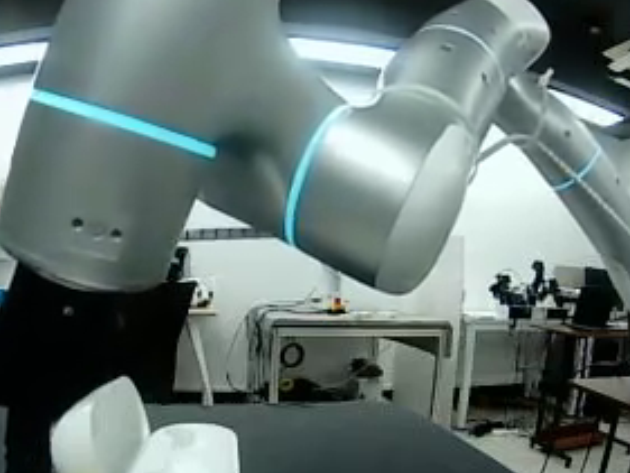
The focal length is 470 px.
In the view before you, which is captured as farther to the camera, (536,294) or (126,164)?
(536,294)

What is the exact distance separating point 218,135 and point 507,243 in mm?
3829

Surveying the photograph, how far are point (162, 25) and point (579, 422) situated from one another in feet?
10.744

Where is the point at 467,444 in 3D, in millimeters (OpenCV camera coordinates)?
(208, 251, 544)

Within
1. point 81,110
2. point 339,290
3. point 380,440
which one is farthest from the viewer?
point 339,290

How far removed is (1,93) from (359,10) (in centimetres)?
267.2

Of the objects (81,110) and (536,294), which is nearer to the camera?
(81,110)

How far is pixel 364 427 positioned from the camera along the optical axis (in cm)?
60.9

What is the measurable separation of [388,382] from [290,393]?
929 mm

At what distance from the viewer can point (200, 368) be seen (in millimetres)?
2788

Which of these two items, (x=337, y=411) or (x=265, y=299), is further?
(x=265, y=299)

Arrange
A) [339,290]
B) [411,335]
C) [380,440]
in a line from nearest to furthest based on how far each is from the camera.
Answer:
1. [380,440]
2. [411,335]
3. [339,290]

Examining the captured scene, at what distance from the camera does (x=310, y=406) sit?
2.305 feet

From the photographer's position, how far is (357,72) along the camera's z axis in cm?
357.7

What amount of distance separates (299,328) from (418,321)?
661mm

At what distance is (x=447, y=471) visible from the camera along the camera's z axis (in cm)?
45.9

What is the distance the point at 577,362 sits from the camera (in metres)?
3.100

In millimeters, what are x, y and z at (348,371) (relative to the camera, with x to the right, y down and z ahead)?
(255, 923, 3223)

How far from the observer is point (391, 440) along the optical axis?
0.562m

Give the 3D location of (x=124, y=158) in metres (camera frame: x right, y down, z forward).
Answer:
(-0.076, -0.034, 0.182)

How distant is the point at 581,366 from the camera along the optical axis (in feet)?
10.148

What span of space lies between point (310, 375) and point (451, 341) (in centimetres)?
108.6

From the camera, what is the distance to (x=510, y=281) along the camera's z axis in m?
3.038
